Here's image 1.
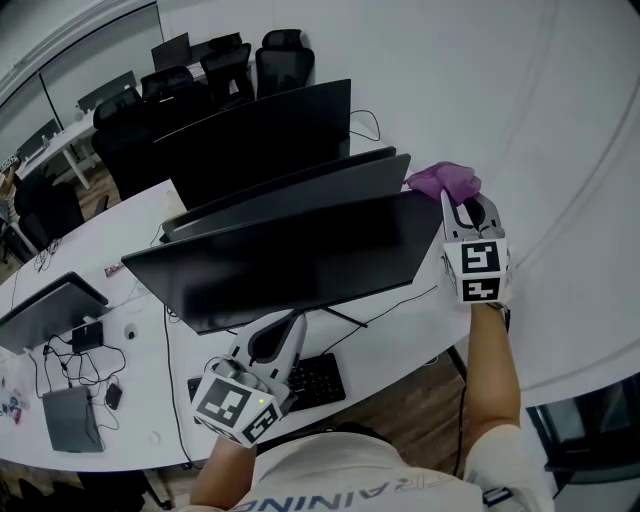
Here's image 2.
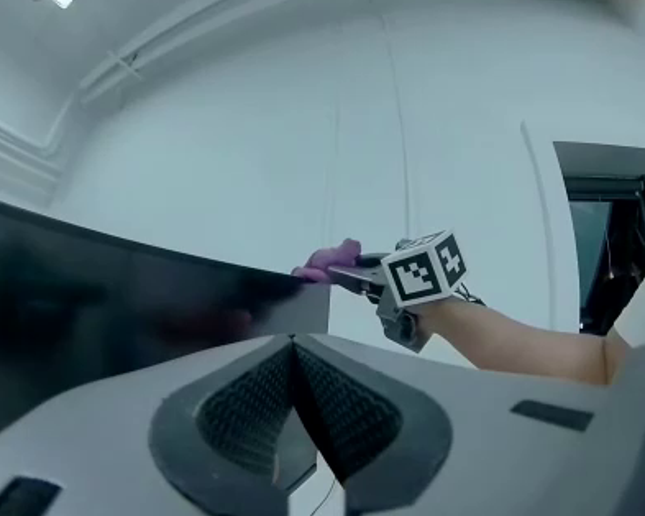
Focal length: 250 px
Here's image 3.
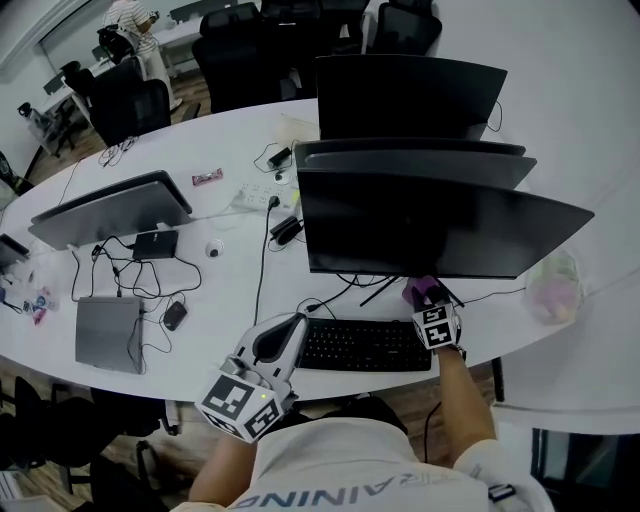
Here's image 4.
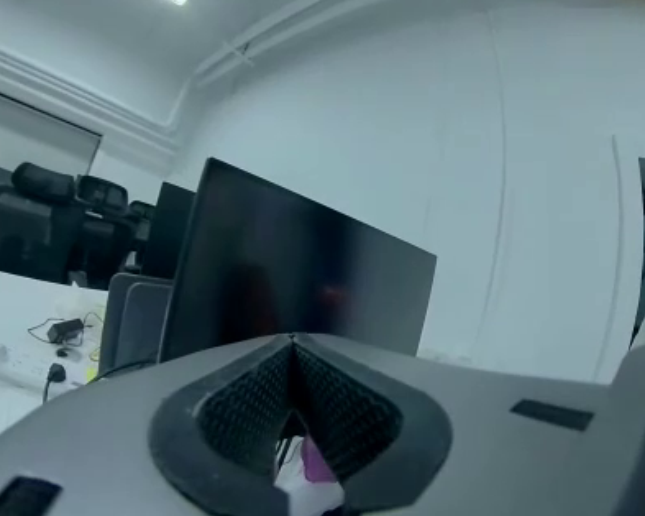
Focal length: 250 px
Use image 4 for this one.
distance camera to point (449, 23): 3.6 feet
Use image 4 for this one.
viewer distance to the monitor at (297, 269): 1.1 feet
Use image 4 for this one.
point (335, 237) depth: 1.2 feet
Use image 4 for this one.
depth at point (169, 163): 9.5 feet
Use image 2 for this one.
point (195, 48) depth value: 5.3 feet
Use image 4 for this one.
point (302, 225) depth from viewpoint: 1.0 feet
